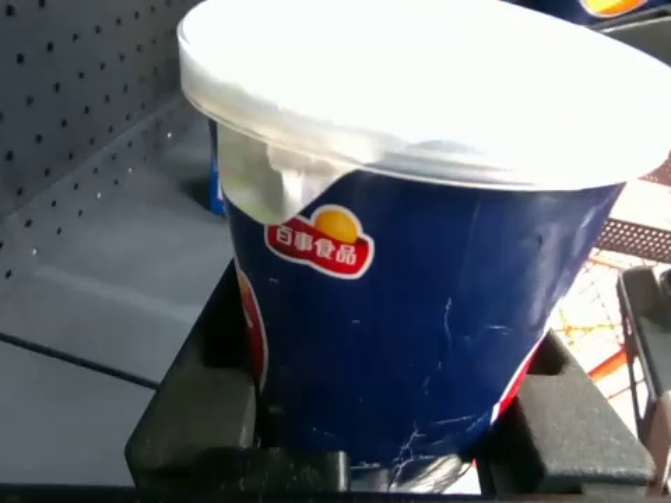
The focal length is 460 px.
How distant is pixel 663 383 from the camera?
0.486 m

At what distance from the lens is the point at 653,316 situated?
0.561 m

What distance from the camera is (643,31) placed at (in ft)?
0.777

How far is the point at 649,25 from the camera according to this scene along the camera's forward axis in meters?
0.237

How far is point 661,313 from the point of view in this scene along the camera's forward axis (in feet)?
1.835

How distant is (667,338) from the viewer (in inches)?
21.17

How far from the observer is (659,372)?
49.8cm

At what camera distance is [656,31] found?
237 millimetres
